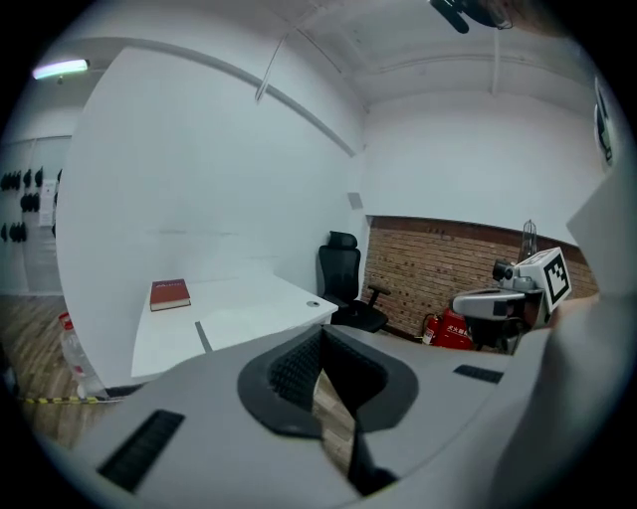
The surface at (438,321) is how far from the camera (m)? 1.208 m
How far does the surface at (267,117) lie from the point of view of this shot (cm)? 79.3 cm
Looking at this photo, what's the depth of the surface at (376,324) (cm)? 112.4 cm
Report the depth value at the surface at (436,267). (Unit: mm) 1341 mm
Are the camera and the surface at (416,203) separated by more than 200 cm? No
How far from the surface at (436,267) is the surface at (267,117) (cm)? 200.5 cm
